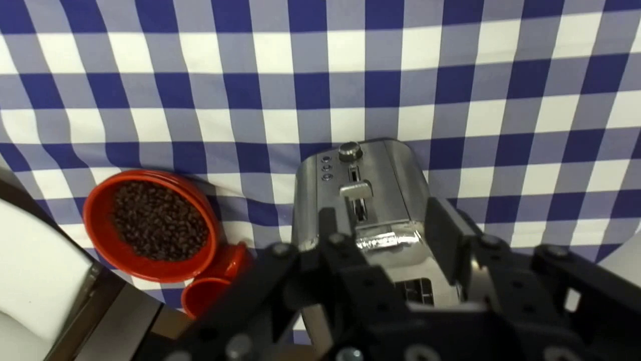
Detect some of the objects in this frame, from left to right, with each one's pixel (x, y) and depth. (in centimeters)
white chair: [53, 295], 85.7 cm
red bowl: [97, 208], 45.8 cm
coffee beans: [157, 222], 48.1 cm
red cup: [229, 260], 49.3 cm
silver metal toaster: [377, 191], 34.0 cm
checkered tablecloth: [524, 115], 42.6 cm

